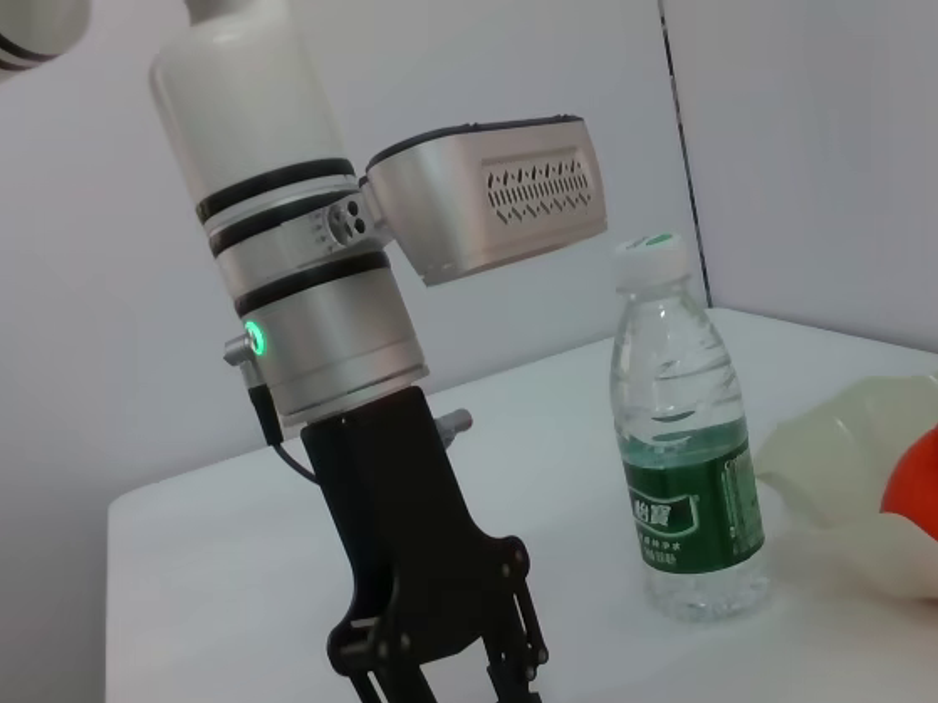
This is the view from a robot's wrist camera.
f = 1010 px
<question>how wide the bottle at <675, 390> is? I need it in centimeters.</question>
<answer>5.7 cm</answer>
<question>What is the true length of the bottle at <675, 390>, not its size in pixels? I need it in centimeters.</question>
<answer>17.6 cm</answer>
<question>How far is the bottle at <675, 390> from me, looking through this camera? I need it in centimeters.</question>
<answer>44.3 cm</answer>
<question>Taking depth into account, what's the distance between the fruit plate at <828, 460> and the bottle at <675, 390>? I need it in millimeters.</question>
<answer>132 mm</answer>
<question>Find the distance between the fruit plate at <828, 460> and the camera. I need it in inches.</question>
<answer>21.0 in</answer>
